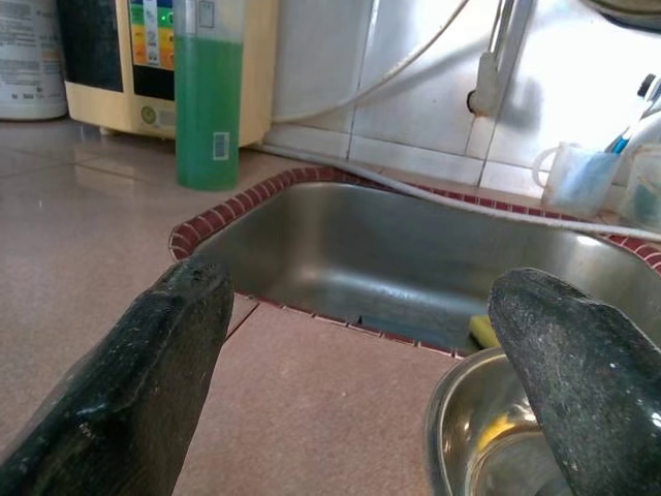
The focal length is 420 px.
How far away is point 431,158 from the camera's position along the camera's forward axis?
23.01 inches

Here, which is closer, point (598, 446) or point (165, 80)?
point (598, 446)

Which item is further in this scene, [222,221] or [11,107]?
[11,107]

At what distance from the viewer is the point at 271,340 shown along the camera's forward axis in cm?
21.1

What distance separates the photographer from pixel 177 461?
7.3cm

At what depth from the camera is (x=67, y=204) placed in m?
0.329

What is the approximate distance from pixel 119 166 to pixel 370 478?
1.331 ft

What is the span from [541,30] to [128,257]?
525mm

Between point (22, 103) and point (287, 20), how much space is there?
1.209ft

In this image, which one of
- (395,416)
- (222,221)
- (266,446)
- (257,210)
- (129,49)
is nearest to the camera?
(266,446)

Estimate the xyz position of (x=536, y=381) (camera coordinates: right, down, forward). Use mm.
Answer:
(40, 27, 82)

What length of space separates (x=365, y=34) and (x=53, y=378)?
53.2cm

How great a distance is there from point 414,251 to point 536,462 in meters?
0.383

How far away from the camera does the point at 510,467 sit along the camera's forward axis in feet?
0.528

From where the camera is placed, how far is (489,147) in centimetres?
56.1

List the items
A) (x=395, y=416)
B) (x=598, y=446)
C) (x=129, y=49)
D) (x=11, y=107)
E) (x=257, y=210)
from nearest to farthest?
(x=598, y=446)
(x=395, y=416)
(x=257, y=210)
(x=129, y=49)
(x=11, y=107)

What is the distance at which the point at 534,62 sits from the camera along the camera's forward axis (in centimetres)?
51.3

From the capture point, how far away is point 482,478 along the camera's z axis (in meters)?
0.155

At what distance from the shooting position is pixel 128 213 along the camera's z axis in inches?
12.92

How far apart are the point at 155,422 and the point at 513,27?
588mm

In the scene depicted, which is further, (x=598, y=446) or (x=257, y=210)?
(x=257, y=210)

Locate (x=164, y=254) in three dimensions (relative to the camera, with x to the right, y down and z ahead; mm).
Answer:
(-114, 5, 275)

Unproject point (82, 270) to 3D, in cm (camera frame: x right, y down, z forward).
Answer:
(-15.1, 1.4, 24.4)
